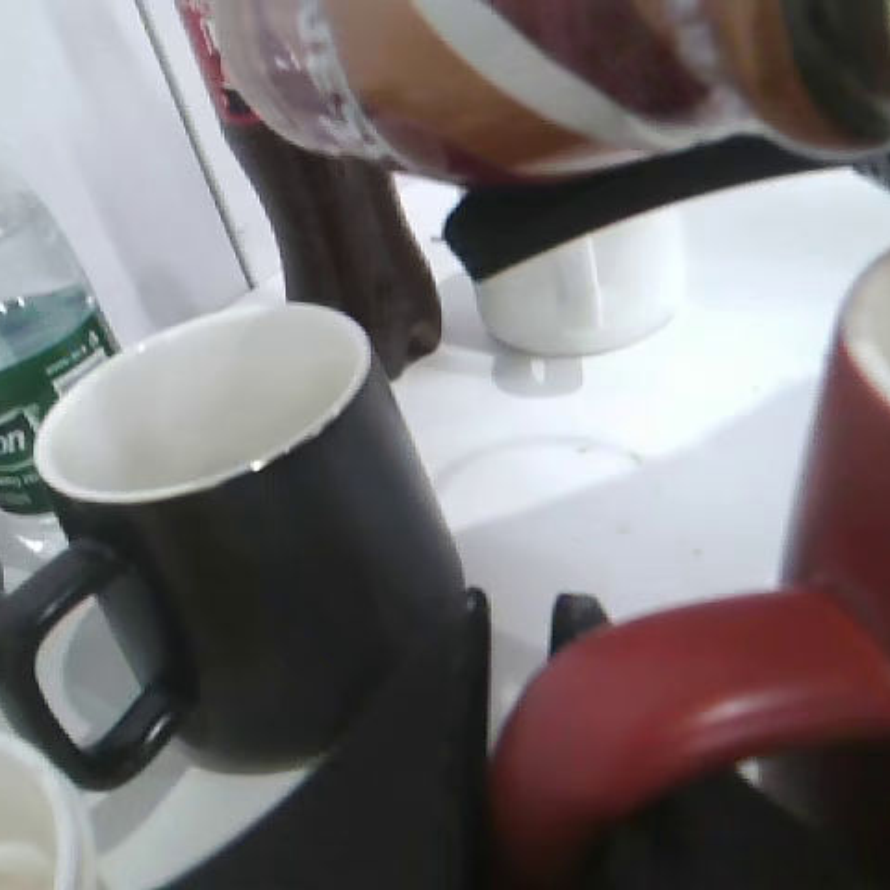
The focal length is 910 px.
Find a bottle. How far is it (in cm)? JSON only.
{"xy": [355, 260], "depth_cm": 30.1}
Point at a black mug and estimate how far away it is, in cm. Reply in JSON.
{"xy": [264, 555], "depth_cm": 18.2}
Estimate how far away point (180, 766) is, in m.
0.22
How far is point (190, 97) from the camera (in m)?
0.36
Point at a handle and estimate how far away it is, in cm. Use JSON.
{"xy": [655, 703], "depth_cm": 6.6}
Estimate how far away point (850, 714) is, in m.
0.07
